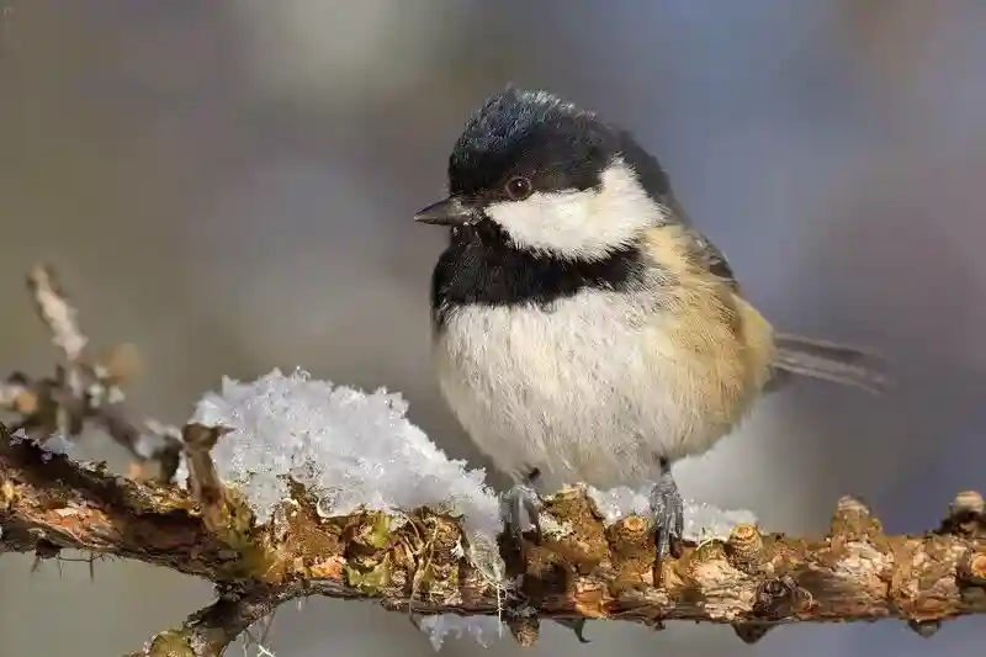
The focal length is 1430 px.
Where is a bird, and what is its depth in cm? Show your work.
Location: (595, 314)
Endpoints: (466, 122), (680, 551)
Size in the image = sqrt((680 - 466)**2 + (551 - 122)**2) = 479 px
Physical size ~ 7.6 cm
Depth = focal length * physical size / size in the image = 1430 * 7.6 / 479 = 22.7 cm
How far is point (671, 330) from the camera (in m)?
0.227
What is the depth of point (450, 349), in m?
0.231
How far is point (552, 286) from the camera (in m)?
0.221
